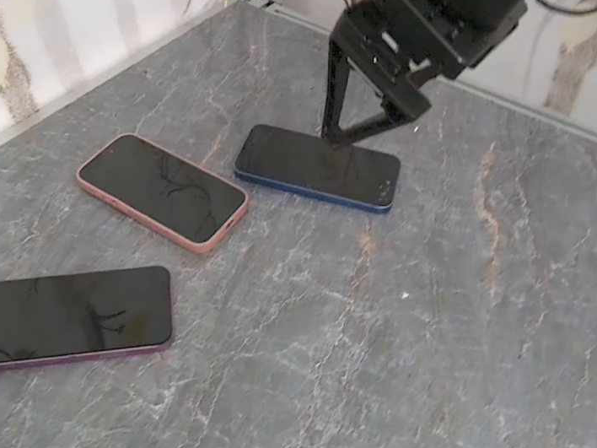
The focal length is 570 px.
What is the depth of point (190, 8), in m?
0.751
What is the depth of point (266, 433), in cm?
36.5
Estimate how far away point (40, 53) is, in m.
0.602
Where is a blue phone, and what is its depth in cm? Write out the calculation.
Position in the image: (287, 159)
Edge pixels: (240, 149), (395, 187)
Size in pixels = √((395 - 240)² + (187 - 149)²) = 160 px
True size ≈ 14.5 cm
Depth = focal length · true size / size in pixels = 570 · 14.5 / 160 = 51.7 cm
